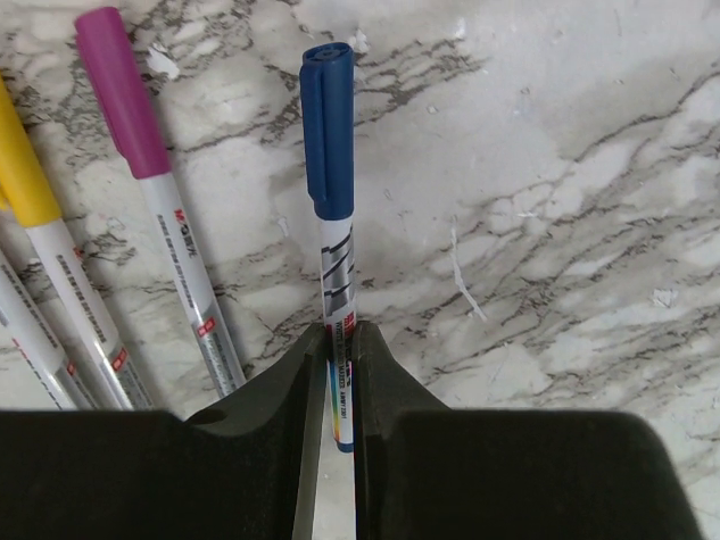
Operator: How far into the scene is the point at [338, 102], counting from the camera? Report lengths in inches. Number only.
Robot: 4.3
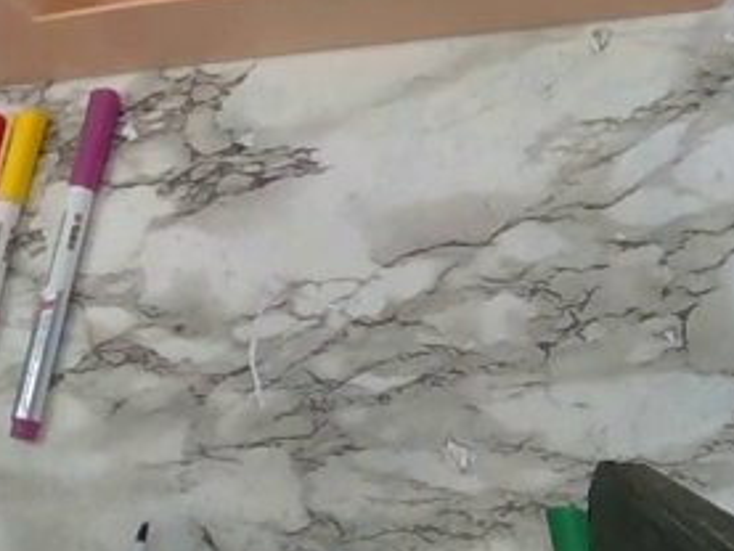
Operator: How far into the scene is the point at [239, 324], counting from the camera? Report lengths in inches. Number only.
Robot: 14.5
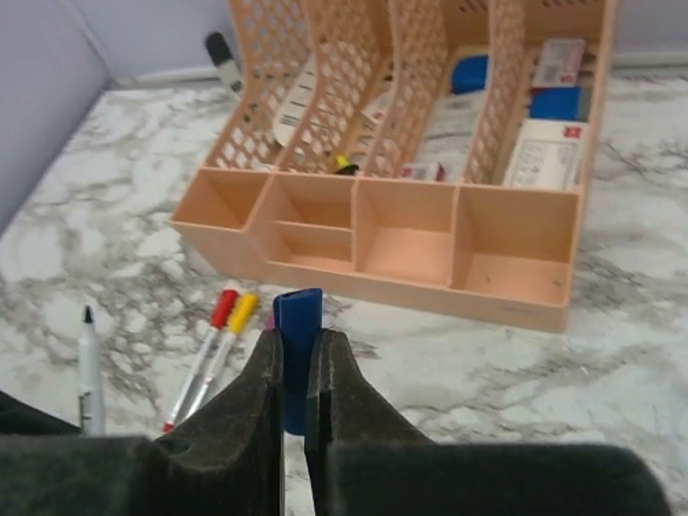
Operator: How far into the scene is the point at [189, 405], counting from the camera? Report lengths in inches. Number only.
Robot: 18.2
